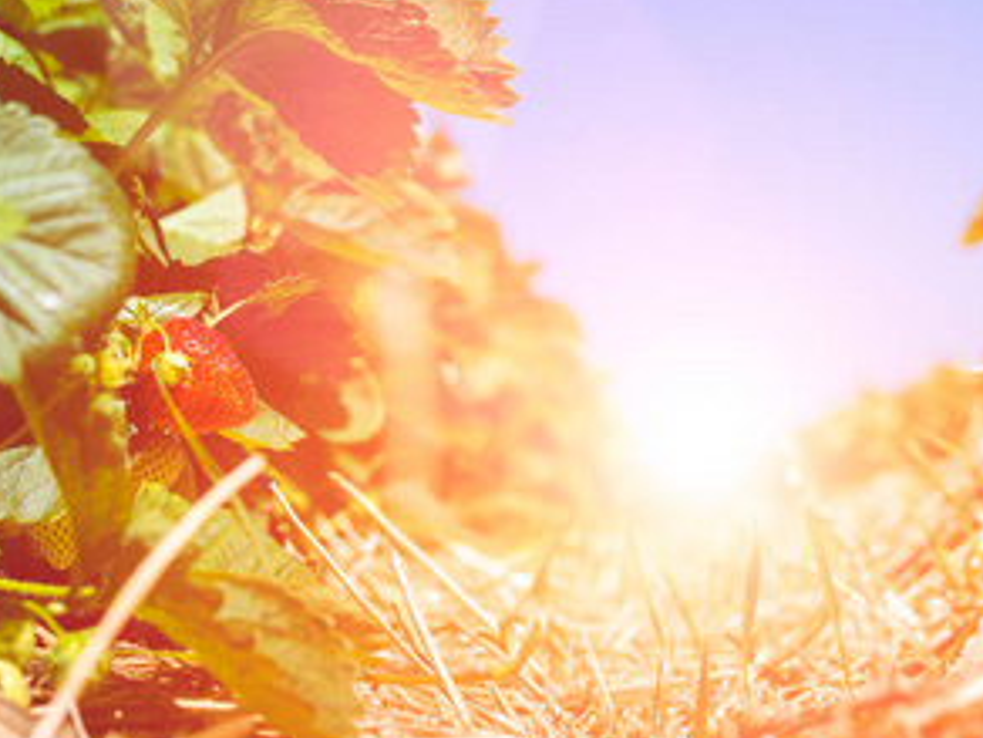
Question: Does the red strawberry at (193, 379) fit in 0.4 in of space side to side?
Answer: No

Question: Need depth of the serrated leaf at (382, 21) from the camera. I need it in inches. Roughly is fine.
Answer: 12 in

